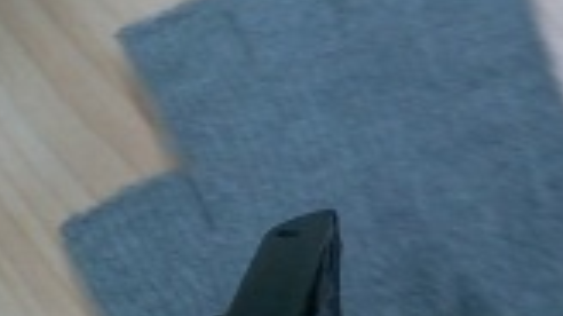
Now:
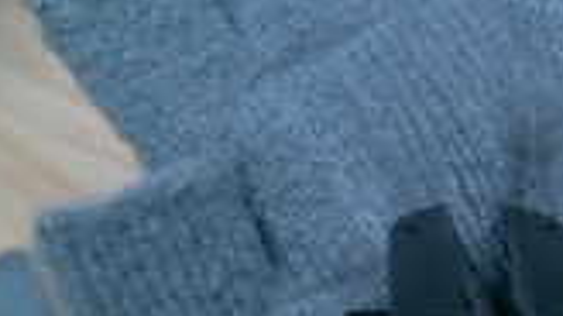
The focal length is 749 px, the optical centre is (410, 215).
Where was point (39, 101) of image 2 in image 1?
[148, 4]
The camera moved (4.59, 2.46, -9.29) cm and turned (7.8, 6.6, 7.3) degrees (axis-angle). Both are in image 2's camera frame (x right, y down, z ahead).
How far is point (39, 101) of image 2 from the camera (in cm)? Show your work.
Match in image 1: (148, 4)
Lens distortion: small
Corrected for the turn = (148, 4) rotated by (-7.8, -6.6, -7.3) degrees = (36, 144)
Shift in y = 144 - 101 = 43 px
Pixels from centre = 144 - 215 = -71 px
Depth = (focal length * move down - pixels from centre * move ahead) / shift = (749 * 2.46 - (-71) * (-9.29)) / 43 = (1842.54 - 659.59) / 43 = 1182.95 / 43 = 27.5 cm
